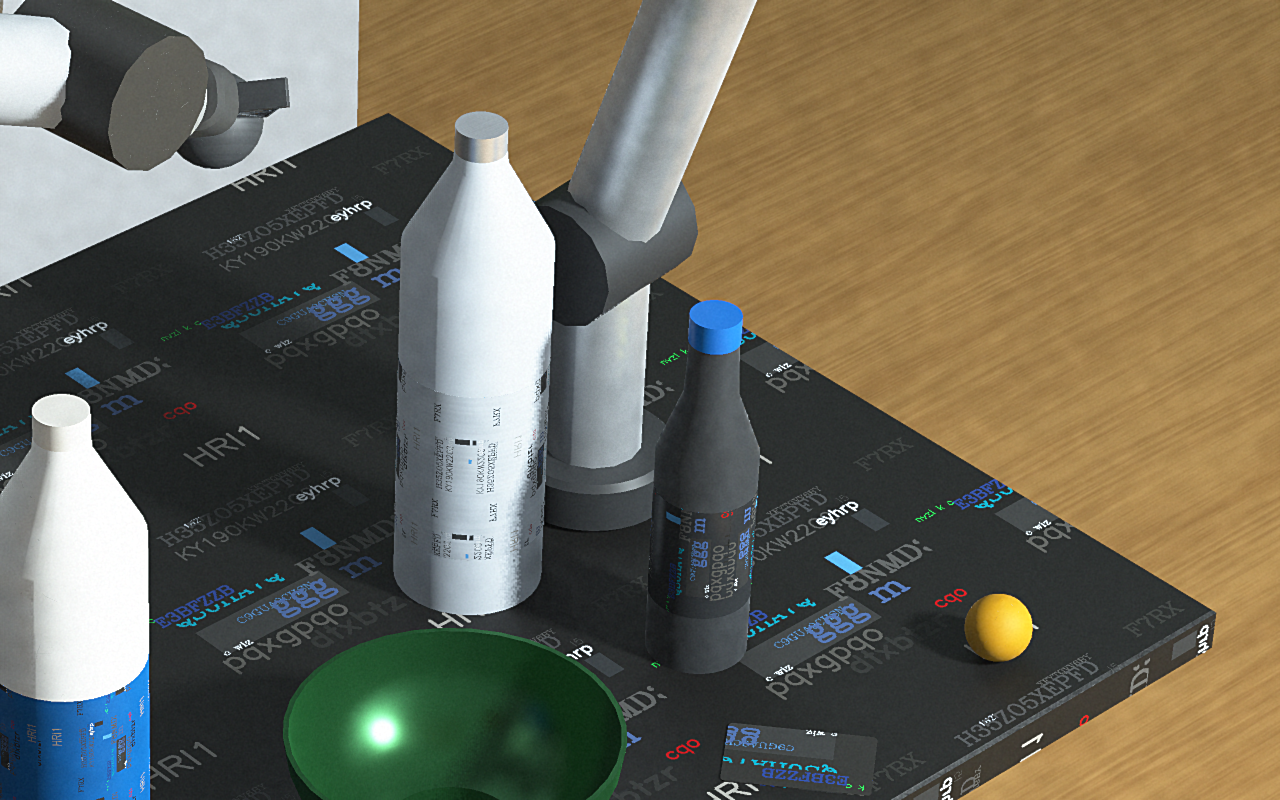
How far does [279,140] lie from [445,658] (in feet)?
6.26

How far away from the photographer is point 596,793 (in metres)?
2.94

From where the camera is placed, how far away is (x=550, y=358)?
323.8 cm

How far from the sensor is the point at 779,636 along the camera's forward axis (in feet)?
10.46

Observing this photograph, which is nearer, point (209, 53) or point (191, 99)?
point (191, 99)

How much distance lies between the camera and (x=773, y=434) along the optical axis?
3.36 m

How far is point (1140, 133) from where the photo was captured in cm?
517.4

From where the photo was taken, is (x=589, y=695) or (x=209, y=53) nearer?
(x=589, y=695)

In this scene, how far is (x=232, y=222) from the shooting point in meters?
3.53

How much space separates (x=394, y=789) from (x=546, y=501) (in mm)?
278

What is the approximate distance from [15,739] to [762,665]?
495mm

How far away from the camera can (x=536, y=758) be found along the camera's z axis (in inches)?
120.17

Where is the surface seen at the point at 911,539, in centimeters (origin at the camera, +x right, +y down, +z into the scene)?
(16.4, 8.4, 327.4)

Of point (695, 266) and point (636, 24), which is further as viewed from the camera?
point (695, 266)

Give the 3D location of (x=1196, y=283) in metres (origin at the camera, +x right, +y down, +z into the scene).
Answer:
(0.509, -0.107, 4.961)

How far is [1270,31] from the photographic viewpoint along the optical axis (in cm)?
534.4

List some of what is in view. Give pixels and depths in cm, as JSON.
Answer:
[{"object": "card", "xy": [799, 759], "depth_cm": 309.1}]

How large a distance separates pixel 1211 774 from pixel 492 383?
140.9 cm
